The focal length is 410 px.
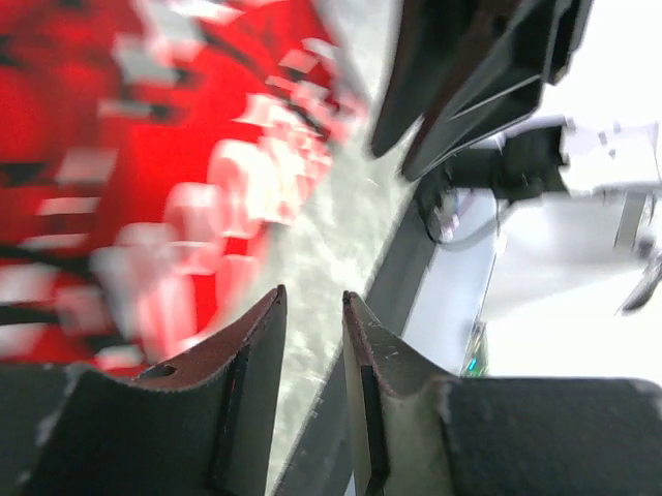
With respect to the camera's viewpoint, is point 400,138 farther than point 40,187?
Yes

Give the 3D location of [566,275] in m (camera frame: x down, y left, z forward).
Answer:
(0.067, -0.641, 1.087)

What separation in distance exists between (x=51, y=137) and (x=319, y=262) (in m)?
0.21

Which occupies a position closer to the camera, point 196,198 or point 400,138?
point 196,198

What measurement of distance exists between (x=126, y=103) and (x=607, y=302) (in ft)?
4.02

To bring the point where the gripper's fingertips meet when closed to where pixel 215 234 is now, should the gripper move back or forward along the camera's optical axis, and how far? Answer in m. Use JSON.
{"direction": "forward", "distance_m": 0.032}

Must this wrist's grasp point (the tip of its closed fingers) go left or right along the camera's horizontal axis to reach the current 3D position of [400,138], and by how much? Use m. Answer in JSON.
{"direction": "right", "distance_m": 0.046}

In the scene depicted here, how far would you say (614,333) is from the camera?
101.3cm

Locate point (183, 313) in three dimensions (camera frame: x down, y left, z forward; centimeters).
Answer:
(2.7, 6.3, 17.4)

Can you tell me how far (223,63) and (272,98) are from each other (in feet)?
0.12

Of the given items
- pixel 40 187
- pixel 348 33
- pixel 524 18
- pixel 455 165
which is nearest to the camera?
pixel 40 187

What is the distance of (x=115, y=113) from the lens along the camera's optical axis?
0.448 ft

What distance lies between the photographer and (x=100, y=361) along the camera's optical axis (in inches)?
5.71

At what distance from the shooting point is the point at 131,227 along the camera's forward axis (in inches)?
5.80

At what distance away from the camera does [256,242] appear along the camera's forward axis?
20.5 cm

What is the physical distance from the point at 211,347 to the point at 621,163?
1.477 ft

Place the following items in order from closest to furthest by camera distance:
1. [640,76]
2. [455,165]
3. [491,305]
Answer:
1. [455,165]
2. [640,76]
3. [491,305]

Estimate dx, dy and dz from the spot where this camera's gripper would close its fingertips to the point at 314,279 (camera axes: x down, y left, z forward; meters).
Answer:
(0.004, 0.005, 0.157)

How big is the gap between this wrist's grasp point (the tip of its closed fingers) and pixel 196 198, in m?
0.07

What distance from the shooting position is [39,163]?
4.71 inches

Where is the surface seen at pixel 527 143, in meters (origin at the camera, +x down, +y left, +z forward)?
(-0.120, -0.220, 0.448)

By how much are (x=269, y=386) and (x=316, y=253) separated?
0.643ft

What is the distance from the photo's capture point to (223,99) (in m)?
0.18

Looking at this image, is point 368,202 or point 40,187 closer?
point 40,187

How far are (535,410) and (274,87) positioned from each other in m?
0.21

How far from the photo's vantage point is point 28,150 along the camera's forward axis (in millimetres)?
117

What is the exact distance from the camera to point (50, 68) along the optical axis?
0.391 feet
